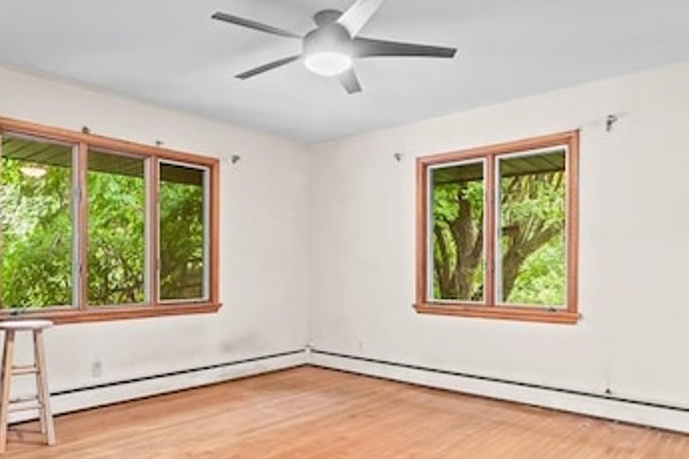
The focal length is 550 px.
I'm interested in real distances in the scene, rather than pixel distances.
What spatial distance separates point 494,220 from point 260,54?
250cm

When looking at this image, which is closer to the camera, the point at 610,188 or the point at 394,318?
the point at 610,188

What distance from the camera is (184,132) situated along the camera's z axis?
16.3 feet

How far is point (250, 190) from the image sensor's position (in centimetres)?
563

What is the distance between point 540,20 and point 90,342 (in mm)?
3771

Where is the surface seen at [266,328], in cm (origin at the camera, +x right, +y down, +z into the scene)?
(-84, 105, 571)

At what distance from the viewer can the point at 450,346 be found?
5.11 meters

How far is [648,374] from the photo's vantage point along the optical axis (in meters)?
4.14

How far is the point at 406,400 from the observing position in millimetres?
4699

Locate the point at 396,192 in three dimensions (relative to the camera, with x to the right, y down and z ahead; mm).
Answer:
(475, -348, 5580)

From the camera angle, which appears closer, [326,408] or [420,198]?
[326,408]

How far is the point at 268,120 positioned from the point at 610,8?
2972mm

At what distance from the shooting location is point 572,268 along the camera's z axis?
4514 mm

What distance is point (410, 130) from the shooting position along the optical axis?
552cm

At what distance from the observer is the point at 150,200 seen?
4.74 metres

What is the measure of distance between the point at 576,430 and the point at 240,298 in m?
3.11

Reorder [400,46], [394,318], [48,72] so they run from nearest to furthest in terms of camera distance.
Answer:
[400,46] < [48,72] < [394,318]

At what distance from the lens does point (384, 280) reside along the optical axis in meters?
5.61

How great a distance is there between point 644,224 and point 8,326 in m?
4.37

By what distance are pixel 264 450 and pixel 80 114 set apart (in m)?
2.89

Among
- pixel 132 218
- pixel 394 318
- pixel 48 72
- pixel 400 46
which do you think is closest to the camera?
pixel 400 46

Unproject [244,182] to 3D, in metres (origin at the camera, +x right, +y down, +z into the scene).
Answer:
(-1.04, -0.47, 5.56)
